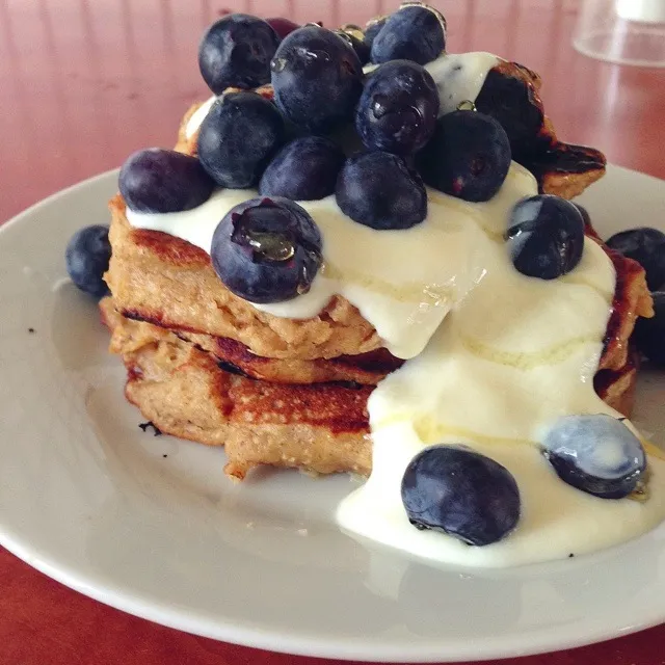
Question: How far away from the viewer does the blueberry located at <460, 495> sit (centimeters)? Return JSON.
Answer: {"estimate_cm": 16.3}

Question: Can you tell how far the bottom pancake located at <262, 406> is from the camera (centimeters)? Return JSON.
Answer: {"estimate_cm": 18.9}

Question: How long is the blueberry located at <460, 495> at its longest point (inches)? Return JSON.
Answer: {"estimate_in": 0.7}

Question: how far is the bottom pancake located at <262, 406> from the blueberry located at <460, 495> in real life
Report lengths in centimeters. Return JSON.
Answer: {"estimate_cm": 4.1}

